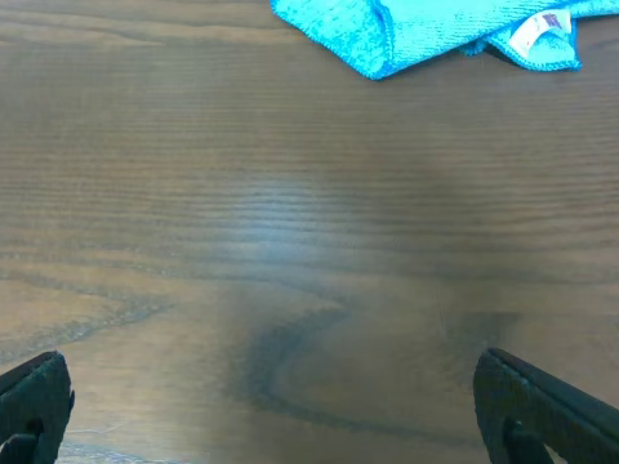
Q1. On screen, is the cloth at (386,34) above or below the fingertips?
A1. Above.

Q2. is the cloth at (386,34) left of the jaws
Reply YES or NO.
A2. NO

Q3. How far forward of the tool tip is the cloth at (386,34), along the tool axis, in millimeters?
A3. Roughly 211 millimeters.

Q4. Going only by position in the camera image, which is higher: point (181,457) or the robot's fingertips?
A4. The robot's fingertips.

